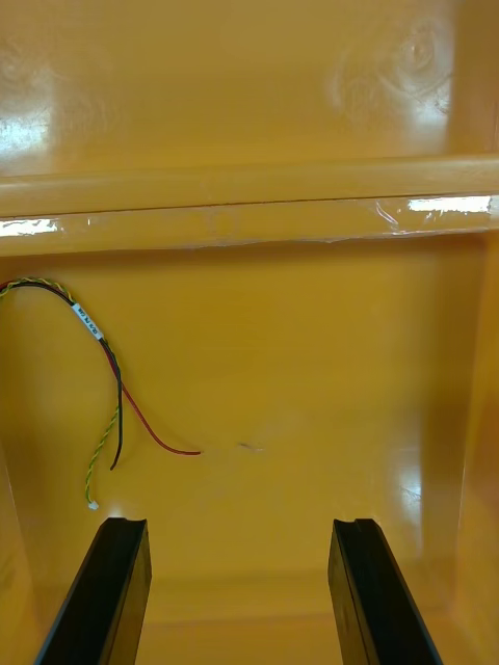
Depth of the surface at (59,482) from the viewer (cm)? 26.4 centimeters
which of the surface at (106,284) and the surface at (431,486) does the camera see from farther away the surface at (431,486)
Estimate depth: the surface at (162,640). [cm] 29.1 centimeters
